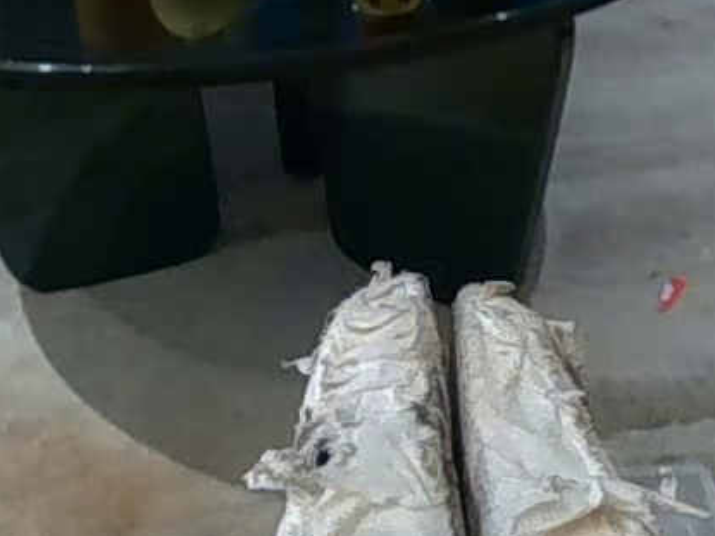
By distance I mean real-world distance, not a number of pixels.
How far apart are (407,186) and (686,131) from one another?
523 mm

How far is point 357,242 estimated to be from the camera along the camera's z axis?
1256mm

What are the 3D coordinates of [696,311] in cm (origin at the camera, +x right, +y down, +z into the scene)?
(35.5, 4.8, 117.5)

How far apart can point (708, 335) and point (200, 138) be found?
0.571 meters

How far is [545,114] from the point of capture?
1.005m

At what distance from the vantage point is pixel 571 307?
46.69 inches

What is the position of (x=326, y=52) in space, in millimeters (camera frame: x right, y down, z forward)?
(-21, -134, 721)

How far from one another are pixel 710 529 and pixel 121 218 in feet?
2.288

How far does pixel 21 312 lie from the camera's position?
1251 millimetres

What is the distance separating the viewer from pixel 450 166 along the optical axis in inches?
42.40

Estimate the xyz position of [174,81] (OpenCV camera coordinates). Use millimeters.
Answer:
(-117, -116, 721)

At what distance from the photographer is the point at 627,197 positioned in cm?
136.0

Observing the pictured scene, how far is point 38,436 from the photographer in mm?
1080

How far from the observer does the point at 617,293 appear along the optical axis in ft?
3.958

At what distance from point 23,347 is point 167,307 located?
0.531ft

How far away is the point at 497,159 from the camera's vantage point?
1042 millimetres

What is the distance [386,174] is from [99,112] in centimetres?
29.7

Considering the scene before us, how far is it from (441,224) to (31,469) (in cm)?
46.9
